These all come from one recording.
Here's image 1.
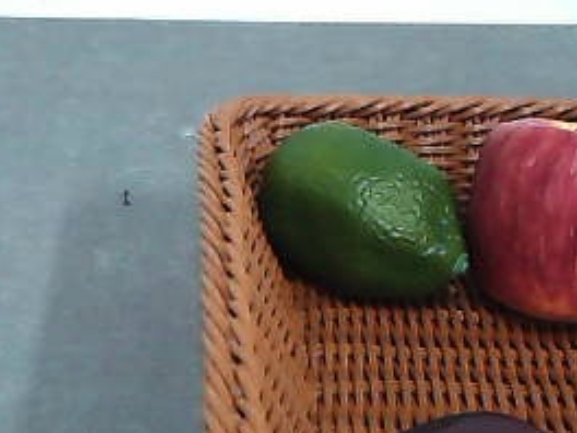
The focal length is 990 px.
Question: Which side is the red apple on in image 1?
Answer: right

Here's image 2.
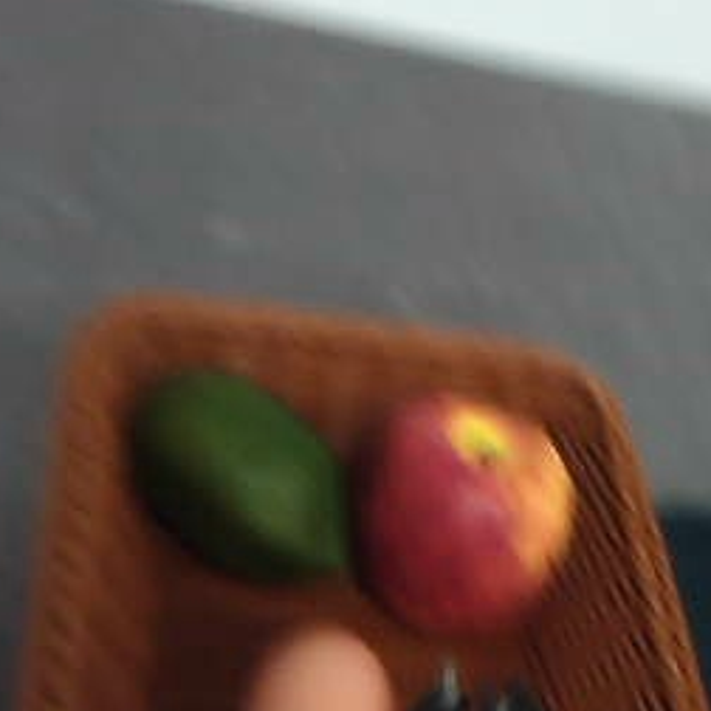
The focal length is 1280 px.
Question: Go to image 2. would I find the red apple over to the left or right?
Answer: right

